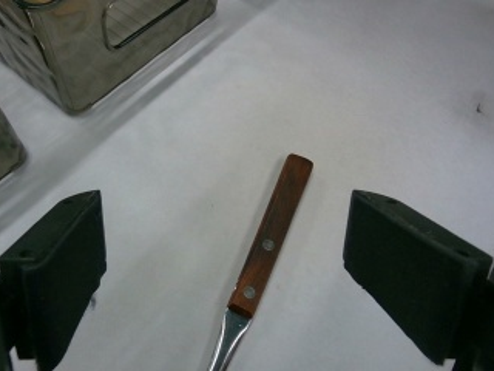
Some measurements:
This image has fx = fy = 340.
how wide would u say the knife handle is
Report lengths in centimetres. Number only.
1.4
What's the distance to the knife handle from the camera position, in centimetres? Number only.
19.8
